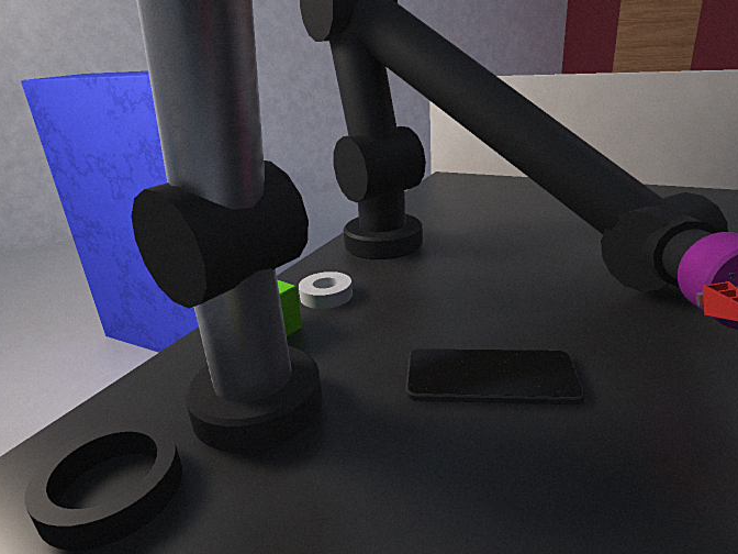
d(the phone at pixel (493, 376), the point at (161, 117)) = 13.7 inches.
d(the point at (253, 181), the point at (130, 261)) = 66.4 inches.
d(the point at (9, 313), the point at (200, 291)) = 102.2 inches.
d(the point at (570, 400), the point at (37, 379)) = 80.4 inches.
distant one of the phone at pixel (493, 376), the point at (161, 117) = The phone at pixel (493, 376).
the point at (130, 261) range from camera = 73.4 inches.
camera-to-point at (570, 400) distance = 17.6 inches.
